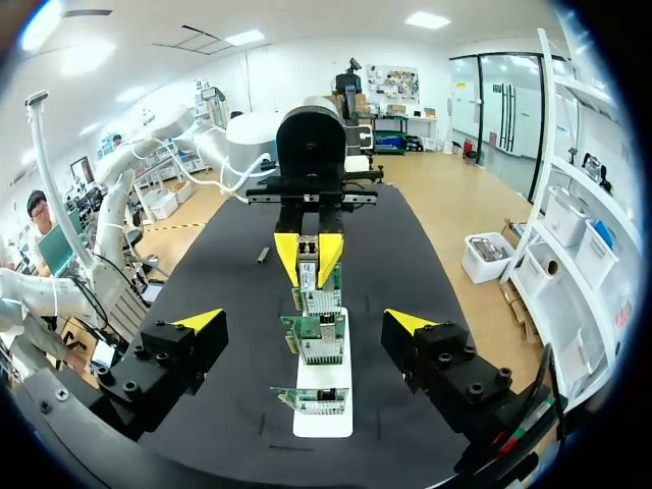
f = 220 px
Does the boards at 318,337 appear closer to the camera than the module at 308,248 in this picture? No
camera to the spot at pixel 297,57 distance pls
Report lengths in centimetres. 267.2 centimetres
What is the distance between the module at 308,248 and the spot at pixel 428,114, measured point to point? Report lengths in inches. 171.9 inches
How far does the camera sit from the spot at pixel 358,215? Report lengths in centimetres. 62.0 centimetres
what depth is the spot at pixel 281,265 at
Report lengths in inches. 19.1 inches
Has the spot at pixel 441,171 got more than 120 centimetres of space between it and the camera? Yes
